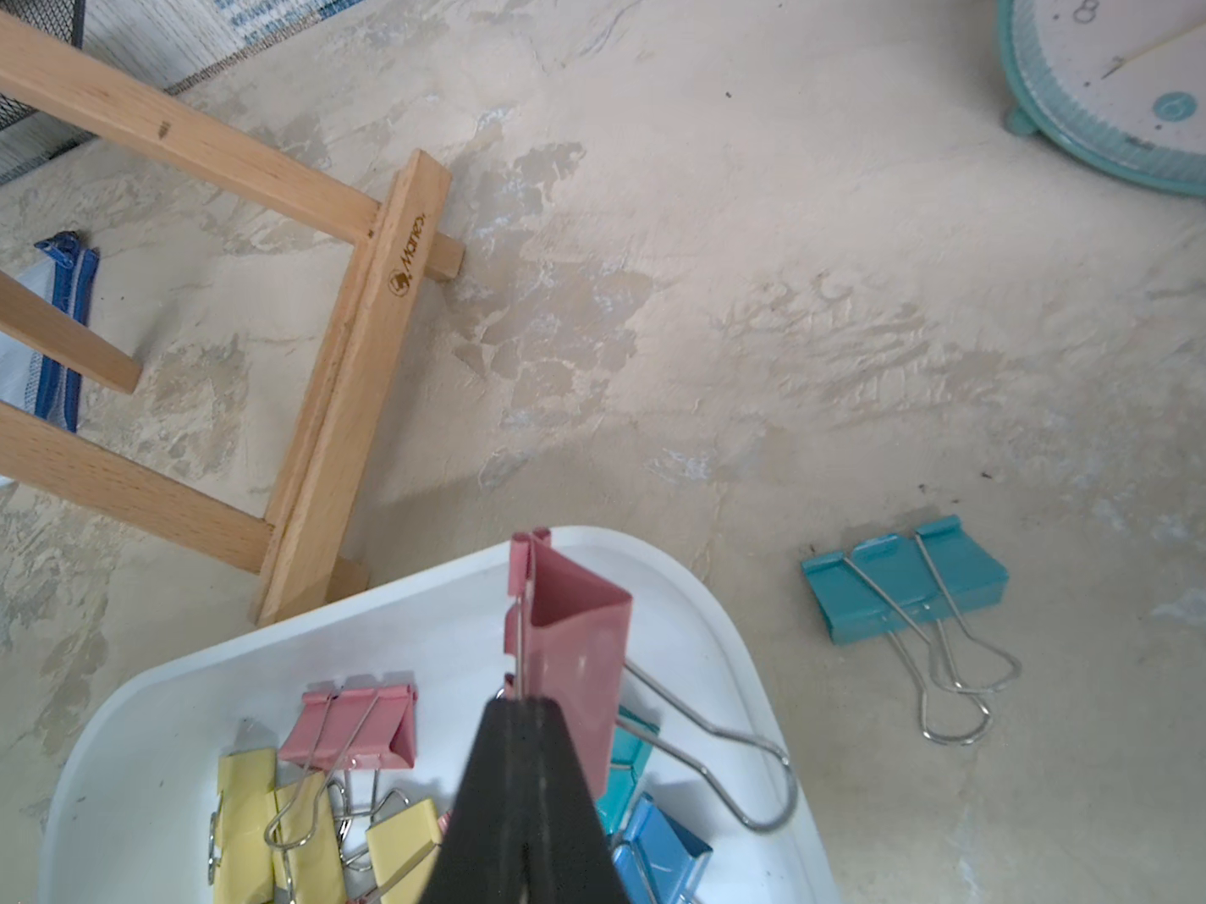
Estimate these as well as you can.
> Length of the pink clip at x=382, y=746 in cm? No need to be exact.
The overall length of the pink clip at x=382, y=746 works out to 5 cm.
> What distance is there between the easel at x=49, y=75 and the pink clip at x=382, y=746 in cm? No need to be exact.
The real-world distance between the easel at x=49, y=75 and the pink clip at x=382, y=746 is approximately 24 cm.
